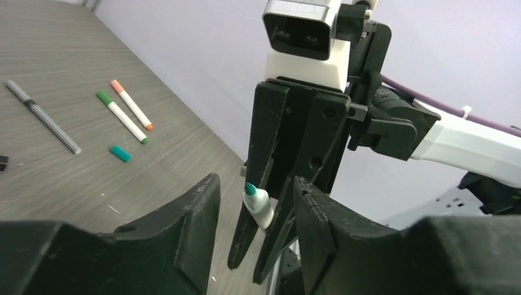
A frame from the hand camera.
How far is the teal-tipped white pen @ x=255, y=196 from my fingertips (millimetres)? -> 16
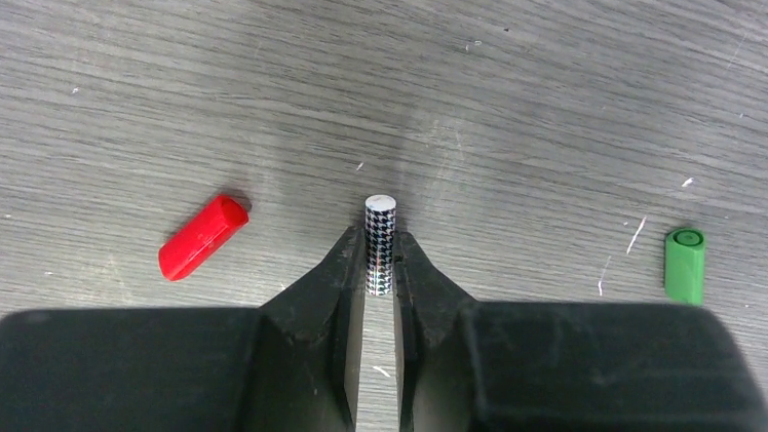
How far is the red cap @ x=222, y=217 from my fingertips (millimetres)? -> 50
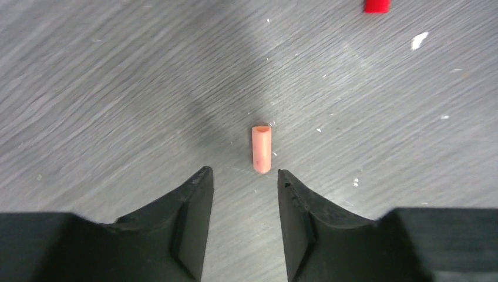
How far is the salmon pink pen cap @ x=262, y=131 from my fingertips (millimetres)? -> 30
